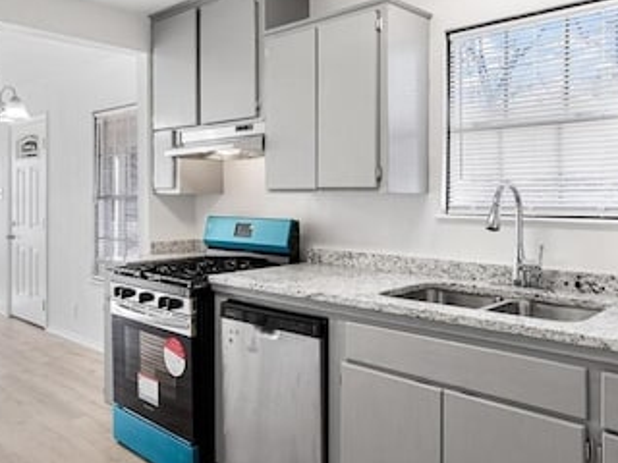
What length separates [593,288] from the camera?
228cm

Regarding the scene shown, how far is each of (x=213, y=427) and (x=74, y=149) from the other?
378cm

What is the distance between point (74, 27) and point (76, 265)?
2756mm

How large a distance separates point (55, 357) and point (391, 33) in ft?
13.6

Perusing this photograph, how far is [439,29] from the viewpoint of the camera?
279 centimetres

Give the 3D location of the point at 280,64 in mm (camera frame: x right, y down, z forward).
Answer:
(-135, -859, 3074)

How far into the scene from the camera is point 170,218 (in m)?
4.16

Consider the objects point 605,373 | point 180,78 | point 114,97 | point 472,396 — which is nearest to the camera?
point 605,373

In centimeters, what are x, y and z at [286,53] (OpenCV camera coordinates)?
(-10, -91, 304)

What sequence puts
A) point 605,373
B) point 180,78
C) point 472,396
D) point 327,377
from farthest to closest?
point 180,78 → point 327,377 → point 472,396 → point 605,373

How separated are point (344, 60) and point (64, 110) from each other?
4.10 metres

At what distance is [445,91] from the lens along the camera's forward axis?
2793 mm

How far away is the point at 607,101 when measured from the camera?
2268 mm

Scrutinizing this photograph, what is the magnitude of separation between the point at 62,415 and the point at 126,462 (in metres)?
0.90

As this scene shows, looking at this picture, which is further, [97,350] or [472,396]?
[97,350]

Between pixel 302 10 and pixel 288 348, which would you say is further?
pixel 302 10

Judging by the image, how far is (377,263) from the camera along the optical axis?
3089 millimetres

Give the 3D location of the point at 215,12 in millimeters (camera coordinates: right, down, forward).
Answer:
(-534, -1276, 3504)

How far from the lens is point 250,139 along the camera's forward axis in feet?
10.8

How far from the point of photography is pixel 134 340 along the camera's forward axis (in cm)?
328

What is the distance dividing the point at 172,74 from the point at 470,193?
209 centimetres

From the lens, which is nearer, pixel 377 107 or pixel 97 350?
pixel 377 107

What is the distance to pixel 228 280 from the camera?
2.81m
